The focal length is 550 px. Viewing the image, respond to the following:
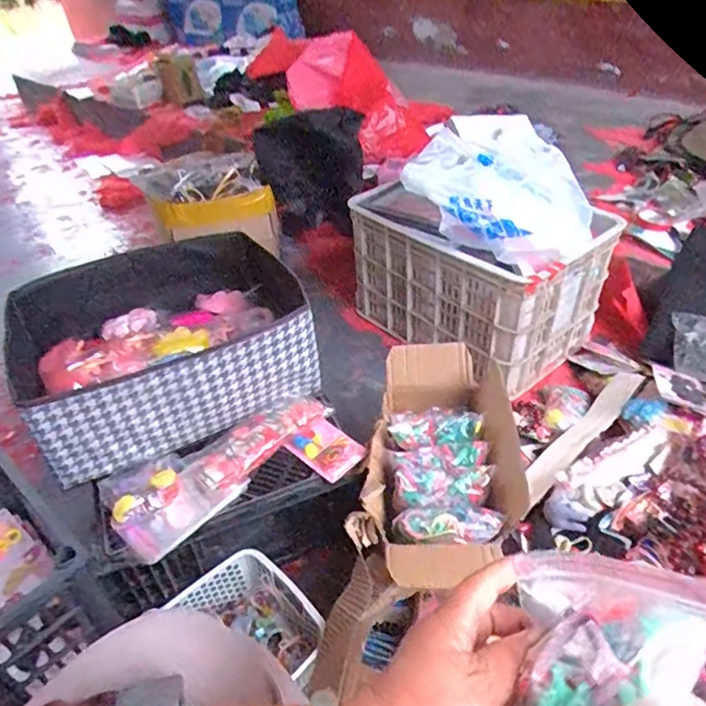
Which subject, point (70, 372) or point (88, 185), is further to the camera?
point (88, 185)

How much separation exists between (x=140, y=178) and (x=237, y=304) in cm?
88.9

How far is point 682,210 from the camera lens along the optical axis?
4.385 feet

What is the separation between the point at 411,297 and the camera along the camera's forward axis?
121.5 cm

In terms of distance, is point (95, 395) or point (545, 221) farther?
point (545, 221)

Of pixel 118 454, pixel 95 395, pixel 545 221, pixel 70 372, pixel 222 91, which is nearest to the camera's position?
pixel 95 395

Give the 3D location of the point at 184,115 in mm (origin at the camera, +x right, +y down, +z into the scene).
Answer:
(-684, -962, 2227)

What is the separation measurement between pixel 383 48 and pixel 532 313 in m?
1.701

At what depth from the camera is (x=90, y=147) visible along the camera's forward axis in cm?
249.5

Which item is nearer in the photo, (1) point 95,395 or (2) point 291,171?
(1) point 95,395

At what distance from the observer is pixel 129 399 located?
2.364 ft

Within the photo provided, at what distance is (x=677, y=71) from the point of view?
2177mm

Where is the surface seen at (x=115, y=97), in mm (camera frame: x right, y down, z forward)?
(-1006, -1082, 2329)

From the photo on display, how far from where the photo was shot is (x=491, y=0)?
7.394ft

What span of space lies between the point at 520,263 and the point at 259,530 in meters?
0.653

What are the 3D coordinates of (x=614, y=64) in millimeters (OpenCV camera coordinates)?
(1053, -1165, 2213)

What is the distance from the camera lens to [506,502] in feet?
2.374

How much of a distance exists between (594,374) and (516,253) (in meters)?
0.335

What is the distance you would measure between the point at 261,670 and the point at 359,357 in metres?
0.938

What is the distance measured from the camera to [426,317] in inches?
47.71

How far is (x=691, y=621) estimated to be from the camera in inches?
10.04

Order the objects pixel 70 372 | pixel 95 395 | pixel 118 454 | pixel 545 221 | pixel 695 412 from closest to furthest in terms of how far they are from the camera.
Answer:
1. pixel 95 395
2. pixel 118 454
3. pixel 70 372
4. pixel 695 412
5. pixel 545 221

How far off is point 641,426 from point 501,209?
46.3 centimetres
